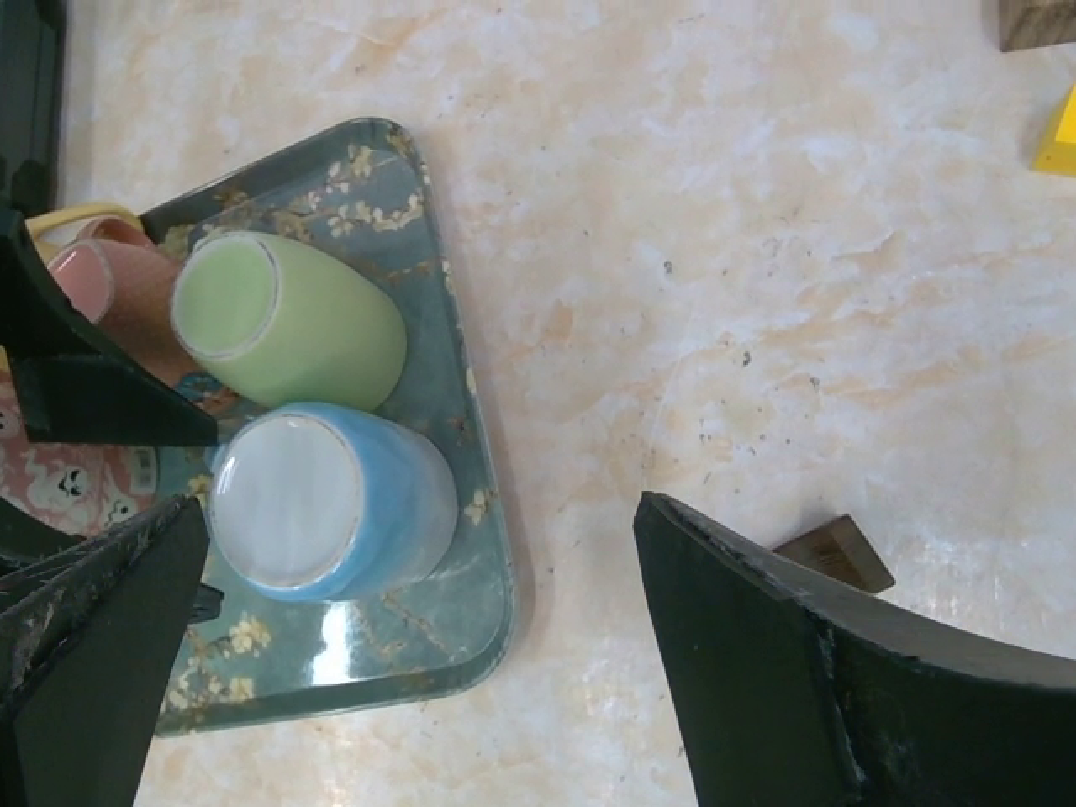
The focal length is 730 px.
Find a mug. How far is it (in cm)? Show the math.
Pixel: (335, 488)
Edge pixels: (333, 406), (333, 599)
Size in the image = 599 - 406 = 193 px
Physical size ≈ 7.7 cm
Depth = focal length × physical size / size in the image = 730 × 7.7 / 193 = 29.1 cm
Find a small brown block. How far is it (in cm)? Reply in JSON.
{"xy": [831, 550], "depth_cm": 28.1}
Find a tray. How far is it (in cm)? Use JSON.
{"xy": [286, 659], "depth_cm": 38.3}
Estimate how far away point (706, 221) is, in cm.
34.2
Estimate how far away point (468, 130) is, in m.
0.40
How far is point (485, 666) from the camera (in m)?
0.33
